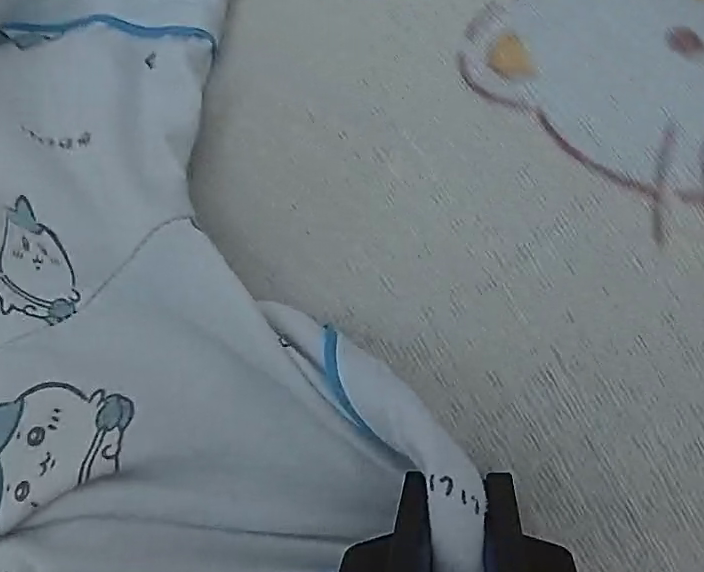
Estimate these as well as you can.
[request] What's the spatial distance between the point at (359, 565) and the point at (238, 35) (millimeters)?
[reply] 144
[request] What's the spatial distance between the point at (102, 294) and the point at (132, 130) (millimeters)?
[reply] 46
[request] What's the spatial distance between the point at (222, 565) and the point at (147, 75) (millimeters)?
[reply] 129
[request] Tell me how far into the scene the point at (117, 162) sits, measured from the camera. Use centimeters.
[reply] 15.5
